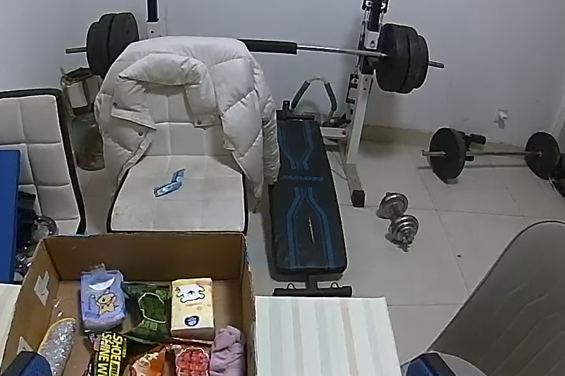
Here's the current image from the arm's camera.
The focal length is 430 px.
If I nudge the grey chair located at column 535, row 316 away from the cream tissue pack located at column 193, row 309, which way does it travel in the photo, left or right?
right
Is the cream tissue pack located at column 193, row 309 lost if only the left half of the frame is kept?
no
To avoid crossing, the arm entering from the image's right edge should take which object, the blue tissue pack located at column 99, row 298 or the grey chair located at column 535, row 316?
the grey chair
